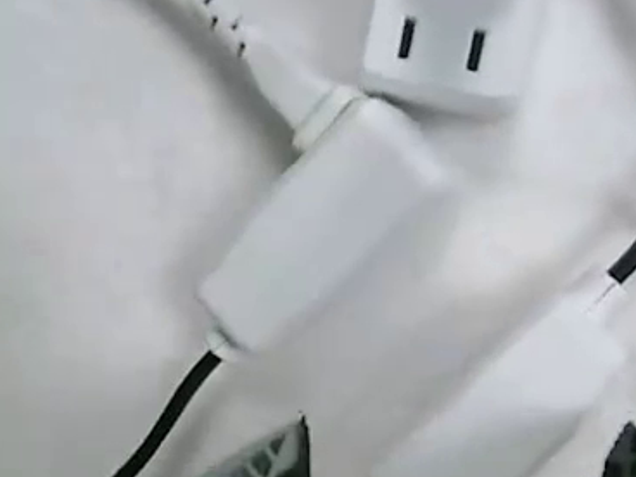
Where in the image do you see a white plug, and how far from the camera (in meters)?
(493, 415), 0.136 meters

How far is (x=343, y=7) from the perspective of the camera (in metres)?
0.158

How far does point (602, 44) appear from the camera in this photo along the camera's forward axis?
147mm

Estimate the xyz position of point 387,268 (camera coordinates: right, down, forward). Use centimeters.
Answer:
(1.4, 0.6, 16.0)

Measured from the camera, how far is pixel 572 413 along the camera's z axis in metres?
0.134

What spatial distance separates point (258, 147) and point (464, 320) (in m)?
0.056

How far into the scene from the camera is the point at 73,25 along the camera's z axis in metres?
0.171

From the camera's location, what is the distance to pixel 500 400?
5.35 inches

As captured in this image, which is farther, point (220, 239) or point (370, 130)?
point (220, 239)

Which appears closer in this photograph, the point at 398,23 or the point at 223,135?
the point at 398,23

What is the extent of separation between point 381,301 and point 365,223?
27 millimetres

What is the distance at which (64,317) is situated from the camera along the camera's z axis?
0.587 ft

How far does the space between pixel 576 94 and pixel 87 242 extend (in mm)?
107

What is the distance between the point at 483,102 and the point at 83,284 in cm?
9.7

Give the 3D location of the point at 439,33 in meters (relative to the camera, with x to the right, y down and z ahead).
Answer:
(0.020, -0.034, 0.133)

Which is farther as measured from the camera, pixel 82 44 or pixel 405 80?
pixel 82 44

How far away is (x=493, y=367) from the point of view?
0.446 ft

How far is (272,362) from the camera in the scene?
0.553 ft
